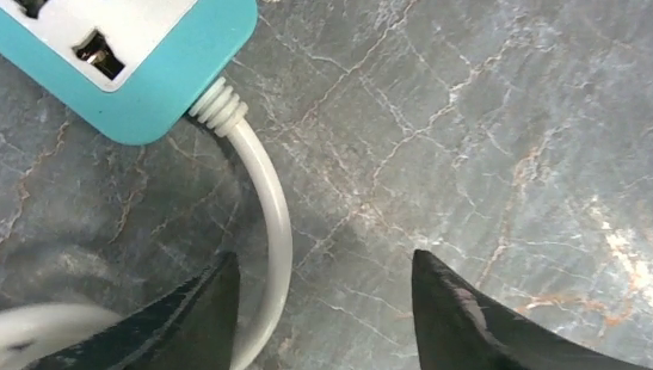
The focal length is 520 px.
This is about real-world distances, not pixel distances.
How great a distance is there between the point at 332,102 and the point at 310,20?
1.00 inches

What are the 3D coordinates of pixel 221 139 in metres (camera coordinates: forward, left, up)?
(0.155, 0.031, 0.014)

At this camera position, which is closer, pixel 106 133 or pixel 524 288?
pixel 106 133

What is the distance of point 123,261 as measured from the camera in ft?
0.490

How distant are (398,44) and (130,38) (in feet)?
0.283

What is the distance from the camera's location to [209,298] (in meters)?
0.114

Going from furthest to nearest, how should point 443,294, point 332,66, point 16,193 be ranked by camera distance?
1. point 332,66
2. point 16,193
3. point 443,294

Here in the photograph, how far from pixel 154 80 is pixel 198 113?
1.9 centimetres

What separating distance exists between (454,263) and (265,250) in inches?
2.70

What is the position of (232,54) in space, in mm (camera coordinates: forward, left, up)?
(123, 22, 31)

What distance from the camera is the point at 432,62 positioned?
17.3cm

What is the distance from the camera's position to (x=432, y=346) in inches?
4.82

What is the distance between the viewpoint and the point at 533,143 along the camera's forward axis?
188 millimetres

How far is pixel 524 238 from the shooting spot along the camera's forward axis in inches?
7.55

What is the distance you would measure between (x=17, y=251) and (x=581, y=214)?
19.3 centimetres

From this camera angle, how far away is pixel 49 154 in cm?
14.1

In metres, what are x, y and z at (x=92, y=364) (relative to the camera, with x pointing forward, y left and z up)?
(0.074, 0.034, -0.026)

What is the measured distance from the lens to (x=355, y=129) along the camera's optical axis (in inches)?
6.58

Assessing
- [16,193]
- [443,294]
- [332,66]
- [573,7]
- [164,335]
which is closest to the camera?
[164,335]

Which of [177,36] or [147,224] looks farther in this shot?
[147,224]

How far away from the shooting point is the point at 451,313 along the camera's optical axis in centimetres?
10.4

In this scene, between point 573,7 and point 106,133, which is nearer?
point 106,133

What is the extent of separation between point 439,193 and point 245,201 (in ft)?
0.221
